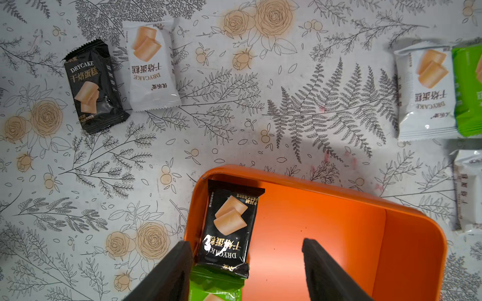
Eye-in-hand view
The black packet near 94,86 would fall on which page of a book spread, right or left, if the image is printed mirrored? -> right
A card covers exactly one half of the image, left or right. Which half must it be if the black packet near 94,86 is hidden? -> left
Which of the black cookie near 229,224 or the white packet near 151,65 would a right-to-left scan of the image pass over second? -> the white packet
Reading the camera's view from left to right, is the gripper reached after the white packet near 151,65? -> yes
